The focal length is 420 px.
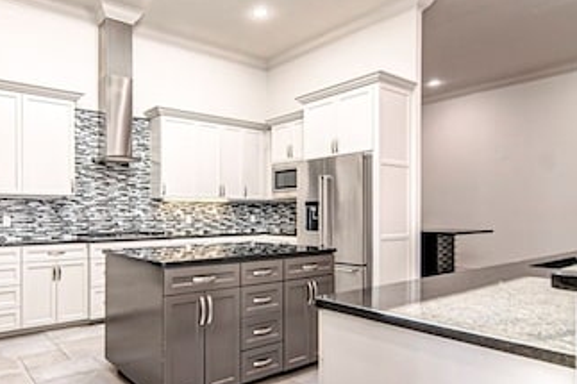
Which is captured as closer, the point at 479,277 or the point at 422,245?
the point at 479,277

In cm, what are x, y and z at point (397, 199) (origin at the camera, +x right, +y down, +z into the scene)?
(100, 10, 446)

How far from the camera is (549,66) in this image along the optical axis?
7.09m

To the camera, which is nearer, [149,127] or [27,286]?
[27,286]

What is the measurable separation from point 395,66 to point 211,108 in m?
2.33

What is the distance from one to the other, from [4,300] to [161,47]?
348cm

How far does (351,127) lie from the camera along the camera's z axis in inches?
176

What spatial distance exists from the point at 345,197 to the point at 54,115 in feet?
9.83

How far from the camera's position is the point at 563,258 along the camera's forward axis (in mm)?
2953

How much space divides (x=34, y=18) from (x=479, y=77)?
652 cm

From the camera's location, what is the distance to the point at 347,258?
13.6 ft

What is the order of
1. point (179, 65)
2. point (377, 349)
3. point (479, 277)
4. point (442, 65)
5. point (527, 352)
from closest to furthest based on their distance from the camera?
point (527, 352)
point (377, 349)
point (479, 277)
point (179, 65)
point (442, 65)

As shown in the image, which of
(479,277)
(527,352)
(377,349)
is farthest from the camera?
(479,277)

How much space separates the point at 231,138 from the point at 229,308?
332 cm

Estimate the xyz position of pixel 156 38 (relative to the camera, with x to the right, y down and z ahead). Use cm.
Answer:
(-168, -187, 513)

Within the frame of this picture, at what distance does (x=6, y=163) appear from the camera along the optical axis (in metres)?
3.57

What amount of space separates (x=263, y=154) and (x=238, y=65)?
1.35 metres

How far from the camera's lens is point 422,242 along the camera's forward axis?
5.15 meters

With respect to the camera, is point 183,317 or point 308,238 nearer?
point 183,317

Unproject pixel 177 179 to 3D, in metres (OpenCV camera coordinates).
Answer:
(-1.39, -0.14, 4.96)

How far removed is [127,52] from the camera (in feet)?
15.2

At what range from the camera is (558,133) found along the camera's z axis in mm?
7020

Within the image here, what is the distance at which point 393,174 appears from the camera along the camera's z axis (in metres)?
4.45
